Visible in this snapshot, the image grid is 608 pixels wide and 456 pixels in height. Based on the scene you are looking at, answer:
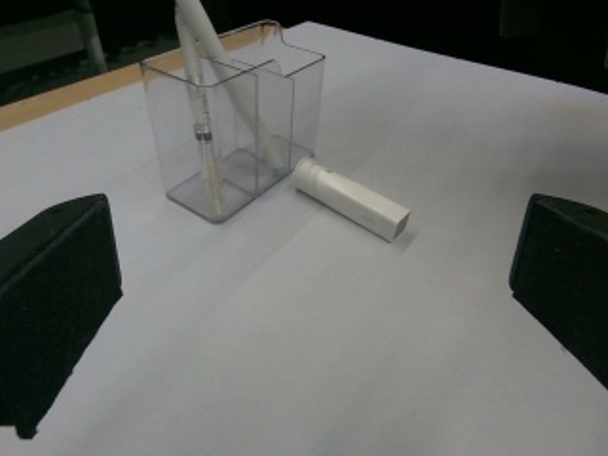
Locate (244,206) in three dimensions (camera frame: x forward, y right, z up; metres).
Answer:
(0.305, -0.045, 0.016)

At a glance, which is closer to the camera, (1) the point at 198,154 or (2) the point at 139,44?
(1) the point at 198,154

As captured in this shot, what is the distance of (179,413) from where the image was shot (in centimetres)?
19.0

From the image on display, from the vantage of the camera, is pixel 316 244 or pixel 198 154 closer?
pixel 198 154

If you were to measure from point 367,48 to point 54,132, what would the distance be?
42.1cm

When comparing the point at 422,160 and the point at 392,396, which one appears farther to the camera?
the point at 422,160

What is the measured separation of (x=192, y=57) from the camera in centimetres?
26.5

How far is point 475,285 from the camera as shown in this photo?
0.857ft

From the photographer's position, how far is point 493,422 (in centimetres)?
19.7

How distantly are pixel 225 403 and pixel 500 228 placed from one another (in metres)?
0.227

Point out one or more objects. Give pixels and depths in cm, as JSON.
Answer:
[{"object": "holder", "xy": [238, 122], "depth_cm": 25.8}]

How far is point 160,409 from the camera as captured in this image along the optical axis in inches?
7.51

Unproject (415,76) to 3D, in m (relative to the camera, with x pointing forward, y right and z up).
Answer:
(0.518, 0.138, 0.188)

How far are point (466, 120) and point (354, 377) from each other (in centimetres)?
32.3

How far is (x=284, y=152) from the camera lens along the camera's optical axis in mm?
321

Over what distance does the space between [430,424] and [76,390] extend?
0.170 metres

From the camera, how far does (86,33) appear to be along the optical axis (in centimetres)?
159.5

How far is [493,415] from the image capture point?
0.655 feet
